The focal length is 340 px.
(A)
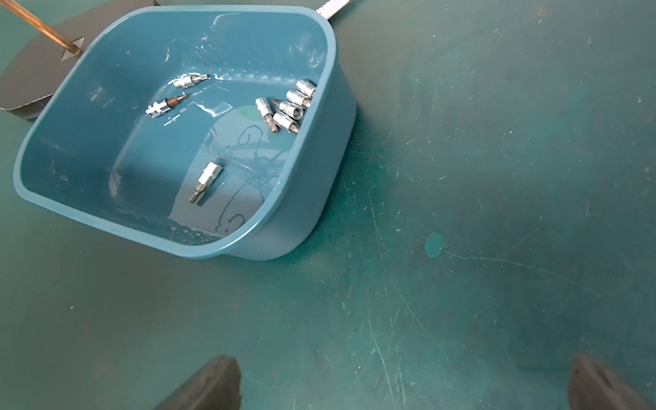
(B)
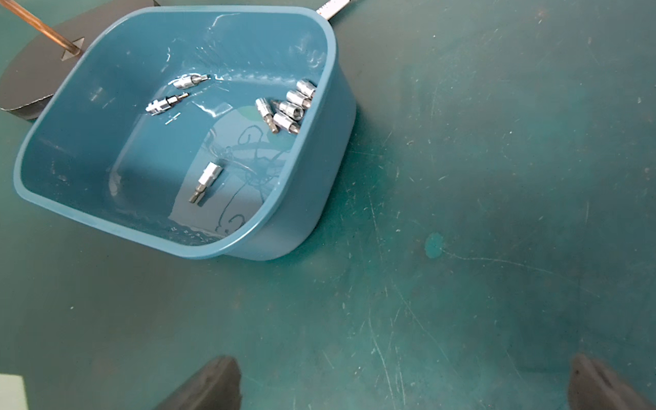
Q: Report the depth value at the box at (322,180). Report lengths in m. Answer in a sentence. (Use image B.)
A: The estimated depth of the box at (322,180) from the camera is 0.236 meters.
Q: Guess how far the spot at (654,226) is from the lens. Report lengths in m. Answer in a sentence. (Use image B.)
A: The range from the camera to the spot at (654,226) is 0.162 meters.
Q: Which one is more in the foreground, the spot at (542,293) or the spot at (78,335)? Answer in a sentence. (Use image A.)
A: Looking at the spot at (542,293) and the spot at (78,335), what sits nearer the lens is the spot at (542,293).
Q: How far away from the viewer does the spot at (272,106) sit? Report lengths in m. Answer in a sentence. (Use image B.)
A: The depth of the spot at (272,106) is 0.308 meters.
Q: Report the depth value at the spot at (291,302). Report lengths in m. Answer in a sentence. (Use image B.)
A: The distance between the lens and the spot at (291,302) is 0.242 meters.
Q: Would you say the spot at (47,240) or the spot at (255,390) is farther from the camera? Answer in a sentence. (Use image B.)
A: Depth comparison of the spot at (47,240) and the spot at (255,390): the farther is the spot at (47,240).
